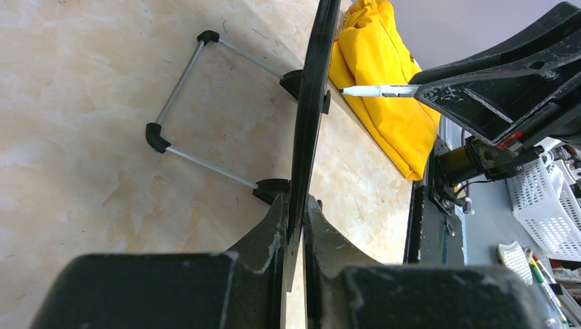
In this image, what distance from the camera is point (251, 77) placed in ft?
1.11

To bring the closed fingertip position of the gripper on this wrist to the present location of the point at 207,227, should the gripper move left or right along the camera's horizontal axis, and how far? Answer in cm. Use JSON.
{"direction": "left", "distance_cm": 7.0}

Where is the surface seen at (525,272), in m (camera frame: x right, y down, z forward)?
(0.490, 0.229, 0.622)

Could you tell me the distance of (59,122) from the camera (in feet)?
0.65

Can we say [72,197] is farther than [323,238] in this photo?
Yes

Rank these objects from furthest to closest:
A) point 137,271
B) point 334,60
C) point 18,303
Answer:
point 334,60, point 18,303, point 137,271

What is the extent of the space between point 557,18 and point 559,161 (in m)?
0.89

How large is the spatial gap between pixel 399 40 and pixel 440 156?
238 millimetres

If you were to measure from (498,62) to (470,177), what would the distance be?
0.36 meters

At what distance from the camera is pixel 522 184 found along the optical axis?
83.2cm

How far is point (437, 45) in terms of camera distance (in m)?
0.71

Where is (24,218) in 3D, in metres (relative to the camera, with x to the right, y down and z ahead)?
(-0.155, 0.031, 0.167)

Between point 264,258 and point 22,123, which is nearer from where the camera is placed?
point 264,258

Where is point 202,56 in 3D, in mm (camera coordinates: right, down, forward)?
(-95, -111, 302)

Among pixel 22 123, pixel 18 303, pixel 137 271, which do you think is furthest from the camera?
pixel 22 123

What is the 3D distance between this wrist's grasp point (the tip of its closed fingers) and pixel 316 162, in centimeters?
20.6

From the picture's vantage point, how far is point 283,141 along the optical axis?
0.33 meters

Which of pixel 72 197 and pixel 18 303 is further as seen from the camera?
pixel 72 197

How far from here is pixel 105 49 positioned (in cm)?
23.8

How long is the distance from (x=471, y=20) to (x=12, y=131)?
2.626ft

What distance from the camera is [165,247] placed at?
0.21m

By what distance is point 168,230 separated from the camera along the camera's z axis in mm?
214

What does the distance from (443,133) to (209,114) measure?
1.866 feet

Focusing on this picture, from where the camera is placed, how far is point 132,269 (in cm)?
3.4

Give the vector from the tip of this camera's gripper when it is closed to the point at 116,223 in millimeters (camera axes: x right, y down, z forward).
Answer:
(-119, 20, 46)

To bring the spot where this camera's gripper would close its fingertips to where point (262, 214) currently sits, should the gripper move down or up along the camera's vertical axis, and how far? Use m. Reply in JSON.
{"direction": "down", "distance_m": 0.027}

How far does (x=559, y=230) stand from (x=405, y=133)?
2.181 feet
